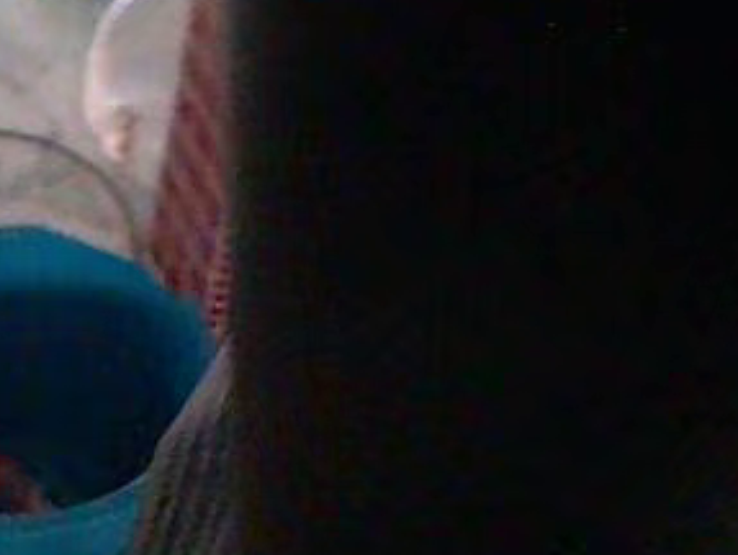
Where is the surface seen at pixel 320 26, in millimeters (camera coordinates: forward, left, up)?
(56, 3, 14)

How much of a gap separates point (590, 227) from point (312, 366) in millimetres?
19

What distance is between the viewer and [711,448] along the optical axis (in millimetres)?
67

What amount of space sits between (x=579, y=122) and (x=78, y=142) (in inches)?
47.11

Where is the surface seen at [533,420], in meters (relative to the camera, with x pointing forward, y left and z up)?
(0.067, -0.010, -0.009)

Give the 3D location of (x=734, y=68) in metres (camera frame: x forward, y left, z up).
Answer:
(0.056, -0.019, 0.011)

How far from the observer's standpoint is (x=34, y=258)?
0.746m

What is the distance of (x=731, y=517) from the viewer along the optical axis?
7.0 centimetres

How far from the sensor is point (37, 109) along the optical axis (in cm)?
121.9

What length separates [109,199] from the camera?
1.141 meters

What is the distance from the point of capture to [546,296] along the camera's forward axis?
63mm

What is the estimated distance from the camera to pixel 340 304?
0.064 m

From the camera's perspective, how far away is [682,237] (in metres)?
0.060

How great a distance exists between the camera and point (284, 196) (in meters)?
0.061

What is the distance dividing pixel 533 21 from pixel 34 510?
0.818m
